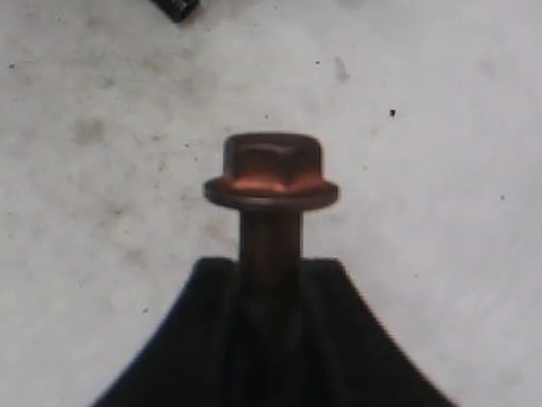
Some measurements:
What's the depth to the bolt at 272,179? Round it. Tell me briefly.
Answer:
Seen from the camera, the bolt at 272,179 lies at a depth of 4 inches.
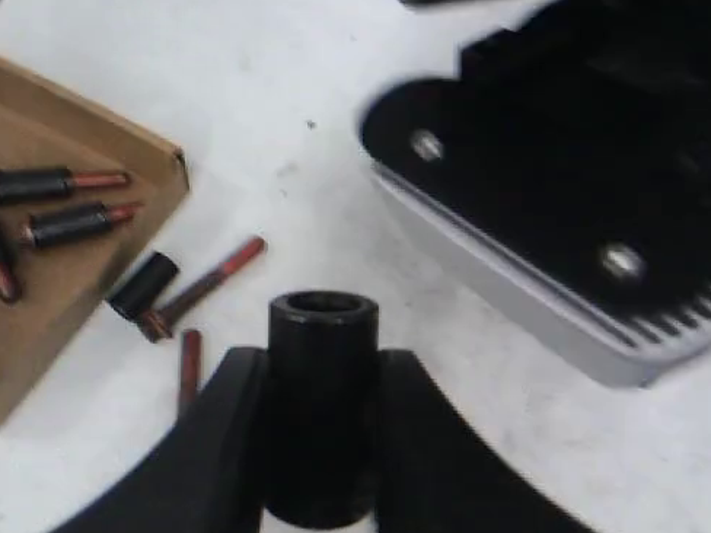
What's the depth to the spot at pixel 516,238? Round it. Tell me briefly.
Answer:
Seen from the camera, the spot at pixel 516,238 lies at a depth of 5 inches.
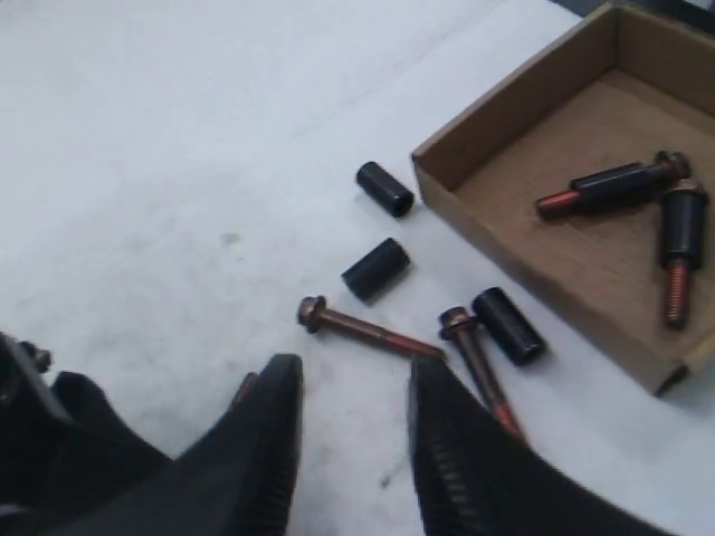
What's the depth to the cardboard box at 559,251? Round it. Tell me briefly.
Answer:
Seen from the camera, the cardboard box at 559,251 lies at a depth of 11 inches.
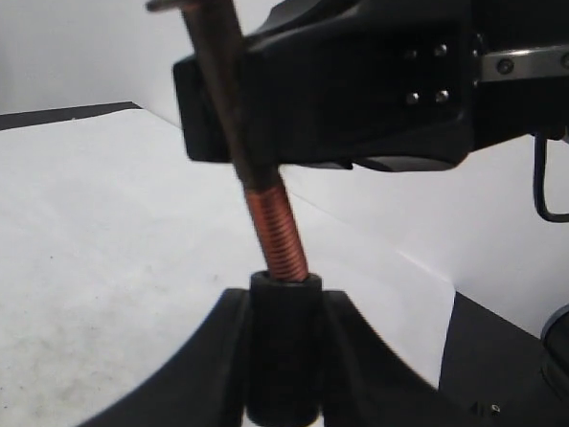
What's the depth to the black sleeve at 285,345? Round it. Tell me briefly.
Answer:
Seen from the camera, the black sleeve at 285,345 lies at a depth of 4 inches.
